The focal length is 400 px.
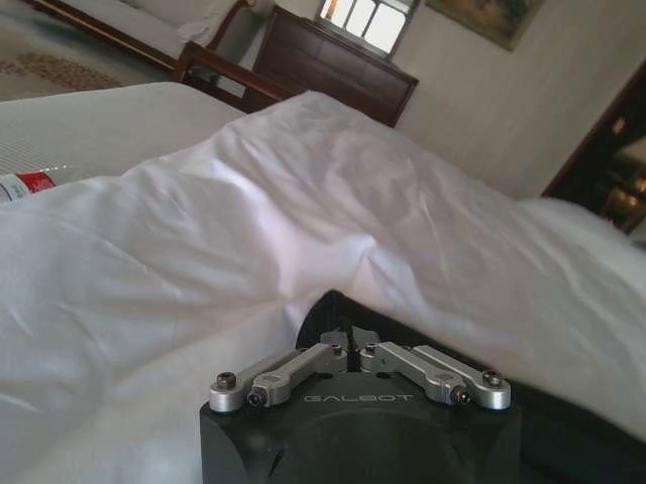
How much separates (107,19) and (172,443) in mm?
3215

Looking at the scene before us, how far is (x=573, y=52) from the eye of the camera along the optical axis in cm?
313.6

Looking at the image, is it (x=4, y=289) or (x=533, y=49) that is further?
(x=533, y=49)

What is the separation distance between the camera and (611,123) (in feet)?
10.425

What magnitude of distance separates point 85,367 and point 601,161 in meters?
4.007

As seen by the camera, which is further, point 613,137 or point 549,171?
point 549,171

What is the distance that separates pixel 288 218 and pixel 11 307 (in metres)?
0.304

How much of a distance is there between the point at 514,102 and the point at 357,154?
2999 mm

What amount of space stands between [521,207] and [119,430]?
5.025 ft

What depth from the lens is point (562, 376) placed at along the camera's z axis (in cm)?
46.6

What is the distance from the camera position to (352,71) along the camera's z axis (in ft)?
9.568

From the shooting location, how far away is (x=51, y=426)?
0.171m

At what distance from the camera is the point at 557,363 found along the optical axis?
0.494 m

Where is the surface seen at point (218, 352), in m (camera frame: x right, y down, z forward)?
(-0.072, 0.071, 0.269)

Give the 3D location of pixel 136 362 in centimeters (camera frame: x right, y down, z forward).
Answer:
(-10.6, 6.5, 22.3)

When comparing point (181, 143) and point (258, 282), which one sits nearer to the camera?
point (258, 282)

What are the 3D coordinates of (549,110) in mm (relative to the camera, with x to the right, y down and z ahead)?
(1893, -1159, 3328)

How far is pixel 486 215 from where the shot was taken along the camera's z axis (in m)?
1.007

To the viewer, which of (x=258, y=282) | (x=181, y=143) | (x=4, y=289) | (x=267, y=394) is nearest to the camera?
(x=267, y=394)

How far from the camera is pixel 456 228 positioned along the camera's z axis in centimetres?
77.6

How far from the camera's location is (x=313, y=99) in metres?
1.398

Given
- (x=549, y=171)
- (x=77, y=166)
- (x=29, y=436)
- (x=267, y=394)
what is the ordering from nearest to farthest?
(x=267, y=394) < (x=29, y=436) < (x=77, y=166) < (x=549, y=171)

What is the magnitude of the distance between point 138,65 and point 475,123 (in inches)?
110.75
